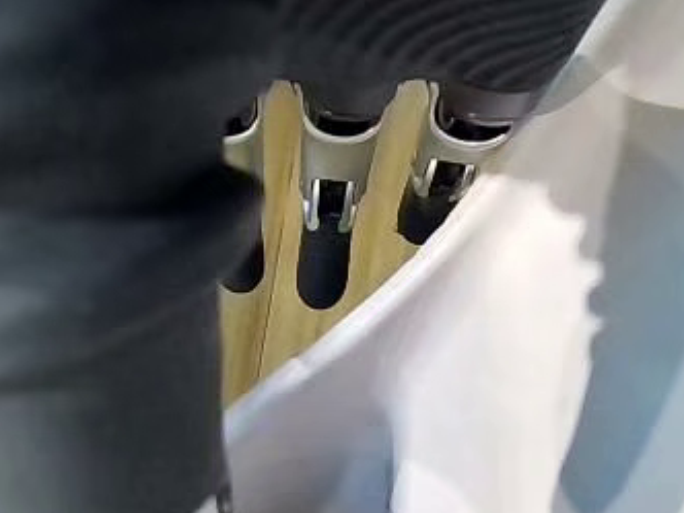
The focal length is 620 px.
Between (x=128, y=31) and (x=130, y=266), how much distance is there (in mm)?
18

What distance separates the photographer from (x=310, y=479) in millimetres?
151

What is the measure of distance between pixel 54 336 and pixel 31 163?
14 millimetres

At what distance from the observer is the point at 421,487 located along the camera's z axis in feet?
0.544

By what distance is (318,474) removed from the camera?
153mm

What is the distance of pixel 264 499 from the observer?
143 millimetres

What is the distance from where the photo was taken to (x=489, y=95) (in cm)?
10.8

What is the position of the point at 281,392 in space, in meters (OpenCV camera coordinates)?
(-0.014, 0.032, 0.142)

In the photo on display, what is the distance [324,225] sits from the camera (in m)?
0.167

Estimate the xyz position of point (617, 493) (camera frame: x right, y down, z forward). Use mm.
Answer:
(72, 62, 166)

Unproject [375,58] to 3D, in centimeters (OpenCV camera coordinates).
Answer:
(0.4, -2.6, 8.7)

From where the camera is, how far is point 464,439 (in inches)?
6.65

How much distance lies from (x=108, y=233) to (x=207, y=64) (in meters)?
0.017

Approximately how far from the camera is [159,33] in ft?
0.161

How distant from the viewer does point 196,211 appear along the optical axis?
0.056 metres
